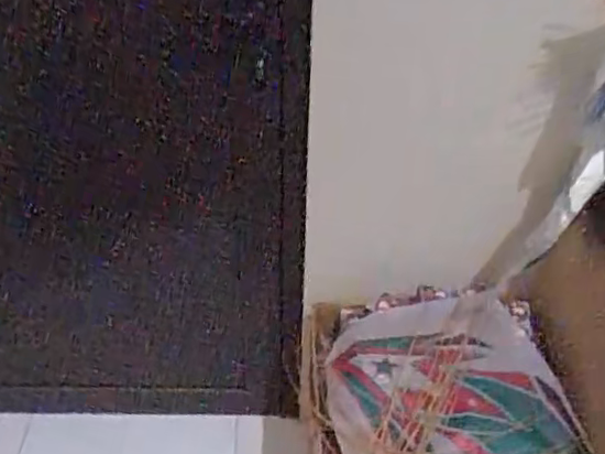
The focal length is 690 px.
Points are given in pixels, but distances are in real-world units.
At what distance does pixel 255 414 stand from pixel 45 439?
1.746ft

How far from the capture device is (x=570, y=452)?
1.054m

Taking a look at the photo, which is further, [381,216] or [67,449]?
[67,449]

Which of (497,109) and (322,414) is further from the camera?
(497,109)

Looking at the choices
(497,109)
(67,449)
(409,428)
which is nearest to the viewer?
(409,428)

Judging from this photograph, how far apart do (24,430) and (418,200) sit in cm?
112.6

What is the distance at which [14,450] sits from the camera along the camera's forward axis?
1707mm

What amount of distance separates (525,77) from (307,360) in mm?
745

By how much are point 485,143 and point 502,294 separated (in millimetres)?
284

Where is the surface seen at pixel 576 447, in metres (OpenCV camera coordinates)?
(0.431, 0.346, 1.058)

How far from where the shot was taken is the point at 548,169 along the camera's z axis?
116.6 centimetres

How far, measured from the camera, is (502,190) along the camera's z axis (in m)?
1.346

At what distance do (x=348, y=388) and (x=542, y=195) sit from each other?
1.547 feet

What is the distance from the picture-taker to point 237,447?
1612 millimetres

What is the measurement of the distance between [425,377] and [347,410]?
5.83 inches

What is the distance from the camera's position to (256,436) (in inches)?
63.73

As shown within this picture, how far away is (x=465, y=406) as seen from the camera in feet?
3.700

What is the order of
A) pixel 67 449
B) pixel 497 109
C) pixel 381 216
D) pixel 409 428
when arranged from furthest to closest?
pixel 67 449, pixel 381 216, pixel 497 109, pixel 409 428

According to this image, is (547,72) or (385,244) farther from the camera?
(385,244)

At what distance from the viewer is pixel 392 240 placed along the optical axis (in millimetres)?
1551

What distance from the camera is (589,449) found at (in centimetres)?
105.2

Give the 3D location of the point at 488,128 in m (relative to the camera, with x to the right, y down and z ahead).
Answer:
(0.347, -0.183, 1.280)

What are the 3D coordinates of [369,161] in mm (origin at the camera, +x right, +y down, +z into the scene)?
(133, -130, 1376)
